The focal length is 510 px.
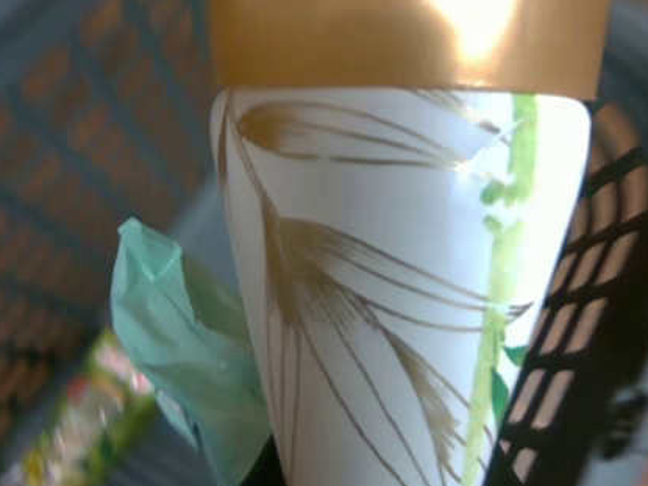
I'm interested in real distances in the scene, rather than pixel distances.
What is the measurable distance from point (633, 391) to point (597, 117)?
136mm

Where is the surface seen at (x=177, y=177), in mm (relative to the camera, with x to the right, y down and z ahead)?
(-110, -50, 395)

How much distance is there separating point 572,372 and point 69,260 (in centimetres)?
30.1

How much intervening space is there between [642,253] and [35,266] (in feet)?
1.064

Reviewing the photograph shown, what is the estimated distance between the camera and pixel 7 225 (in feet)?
0.913

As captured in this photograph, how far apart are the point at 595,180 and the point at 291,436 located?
23.6cm

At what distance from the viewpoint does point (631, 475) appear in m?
0.164

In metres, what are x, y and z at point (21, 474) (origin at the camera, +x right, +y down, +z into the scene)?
(-0.192, 0.148, 0.344)

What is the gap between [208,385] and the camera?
123 millimetres

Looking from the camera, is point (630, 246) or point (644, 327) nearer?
point (644, 327)

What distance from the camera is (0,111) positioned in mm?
241

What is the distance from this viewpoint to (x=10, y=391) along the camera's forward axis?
35.2 centimetres

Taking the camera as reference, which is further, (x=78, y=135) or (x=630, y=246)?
(x=78, y=135)

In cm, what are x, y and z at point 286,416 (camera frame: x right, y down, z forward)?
(-0.5, 2.2, 6.6)

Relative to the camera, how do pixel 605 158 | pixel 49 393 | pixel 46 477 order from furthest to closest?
pixel 49 393 > pixel 46 477 > pixel 605 158

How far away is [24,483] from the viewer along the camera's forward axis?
339 millimetres

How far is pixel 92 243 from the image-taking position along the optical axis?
351mm

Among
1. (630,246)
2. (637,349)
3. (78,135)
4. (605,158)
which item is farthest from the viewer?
(78,135)

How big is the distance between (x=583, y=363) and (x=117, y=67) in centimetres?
28.1

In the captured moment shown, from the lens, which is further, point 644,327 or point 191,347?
point 644,327

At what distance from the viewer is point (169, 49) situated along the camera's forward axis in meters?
0.314

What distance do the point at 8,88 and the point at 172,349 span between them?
18.3cm

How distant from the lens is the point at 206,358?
0.402 feet
